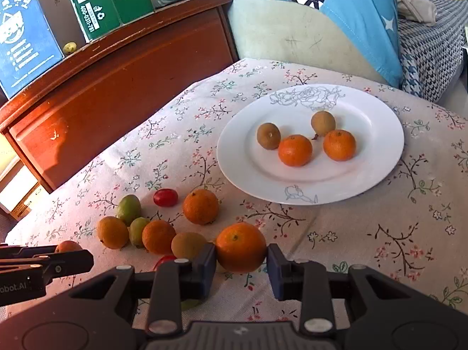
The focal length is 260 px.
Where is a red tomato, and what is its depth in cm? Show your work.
Location: (165, 197)
Endpoints: (153, 197), (178, 197)
Size in pixels = 178 - 153 = 25 px
Real size: about 2.6 cm
Depth = focal length * real size / size in pixels = 260 * 2.6 / 25 = 27.0 cm
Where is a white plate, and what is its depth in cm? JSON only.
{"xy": [254, 169], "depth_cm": 26.4}
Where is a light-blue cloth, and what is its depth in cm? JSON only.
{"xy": [359, 1], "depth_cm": 25.2}
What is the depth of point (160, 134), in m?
0.387
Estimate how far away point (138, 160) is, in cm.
35.4
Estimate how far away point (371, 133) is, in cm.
25.1
